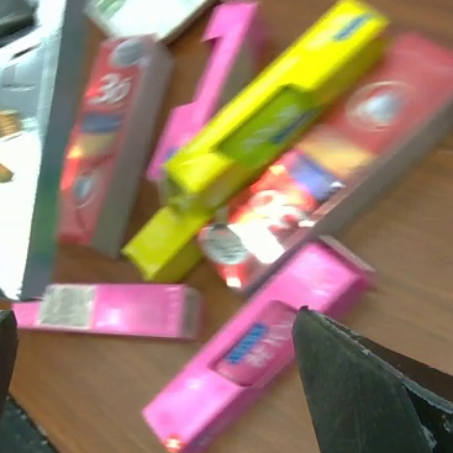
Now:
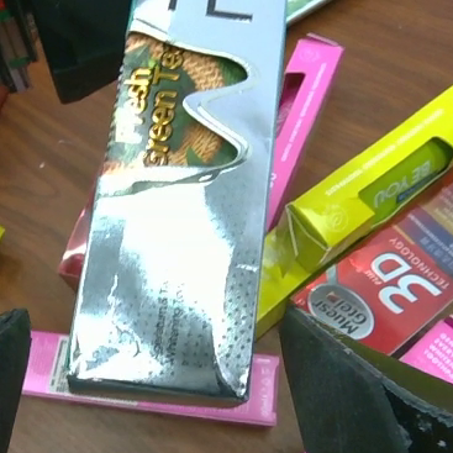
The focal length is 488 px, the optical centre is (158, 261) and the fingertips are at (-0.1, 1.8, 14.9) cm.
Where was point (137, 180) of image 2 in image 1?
out of view
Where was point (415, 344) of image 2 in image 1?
[283, 265]
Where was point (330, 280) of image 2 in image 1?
[221, 219]
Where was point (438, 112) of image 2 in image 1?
[292, 60]
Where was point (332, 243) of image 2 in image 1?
[198, 190]
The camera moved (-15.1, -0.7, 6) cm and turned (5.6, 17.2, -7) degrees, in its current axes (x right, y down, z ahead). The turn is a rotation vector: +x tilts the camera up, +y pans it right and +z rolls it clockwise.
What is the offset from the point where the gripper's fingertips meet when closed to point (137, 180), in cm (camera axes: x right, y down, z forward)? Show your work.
Match in image 1: out of view, so can't triangulate
Depth ≈ 13.4 cm
Right of the camera = (x − centre x) × depth ÷ focal length = (137 − 158) × 13.4 ÷ 488 = -0.6 cm
Down from the camera = (y − centre y) × depth ÷ focal length = (180 − 261) × 13.4 ÷ 488 = -2.2 cm
Offset = (right, down, depth) − fingertips = (-0.6, -2.2, 13.4) − (-0.1, 1.8, 14.9) = (-0.5, -4.0, -1.5) cm
Between the fingers? no
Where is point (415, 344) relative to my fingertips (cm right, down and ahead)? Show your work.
Match in image 1: (283, 265)
Lens distortion: small
Without the rotation = (283, 265) rotated by (-5.6, -17.2, 7) degrees = (130, 318)
Shift in x = 130 − 415 = -285 px
Pixels from centre = 130 − 158 = -28 px
Depth = (focal length × move right − pixels from centre × move ahead) ÷ shift = (488 × (-15.1) − (-28) × 6) ÷ (-285) = (-7368.8 − (-168)) ÷ (-285) = -7200.8 ÷ (-285) = 25.3 cm
Right of the camera ≈ 13.5 cm
Down from the camera ≈ 4.4 cm
Offset = (right, down, depth) − fingertips = (13.5, 4.4, 25.3) − (-0.1, 1.8, 14.9) = (13.6, 2.6, 10.4) cm
Between the fingers? no
